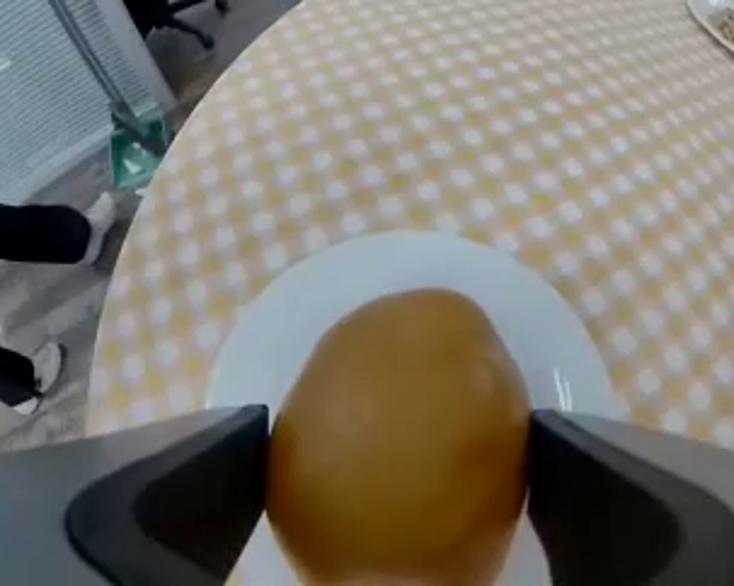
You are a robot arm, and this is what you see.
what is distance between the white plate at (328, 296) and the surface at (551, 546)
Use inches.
It comes to 4.4 inches.

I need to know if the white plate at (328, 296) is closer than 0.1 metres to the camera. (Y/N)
N

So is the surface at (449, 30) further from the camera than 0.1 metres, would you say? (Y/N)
Y

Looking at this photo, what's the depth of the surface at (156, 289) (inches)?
6.4 inches or so.

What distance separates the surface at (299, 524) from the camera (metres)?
0.073 metres or so.

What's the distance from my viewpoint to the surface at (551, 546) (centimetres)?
Approximately 7.4 centimetres.

